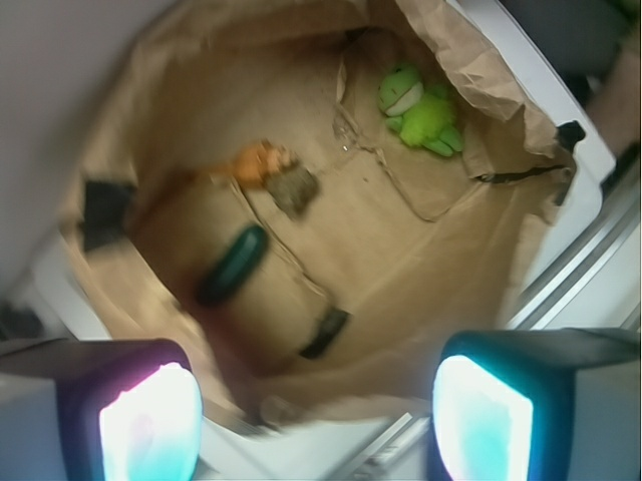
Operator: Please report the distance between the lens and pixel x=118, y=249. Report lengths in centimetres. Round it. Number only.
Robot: 15
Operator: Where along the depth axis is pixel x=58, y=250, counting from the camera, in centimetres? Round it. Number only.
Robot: 26
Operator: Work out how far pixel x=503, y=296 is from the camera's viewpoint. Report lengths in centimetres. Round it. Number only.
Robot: 15
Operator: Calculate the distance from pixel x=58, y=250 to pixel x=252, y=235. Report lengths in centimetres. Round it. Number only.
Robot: 17
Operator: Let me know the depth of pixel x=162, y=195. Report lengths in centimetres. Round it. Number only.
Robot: 25
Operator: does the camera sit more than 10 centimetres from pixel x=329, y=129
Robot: yes
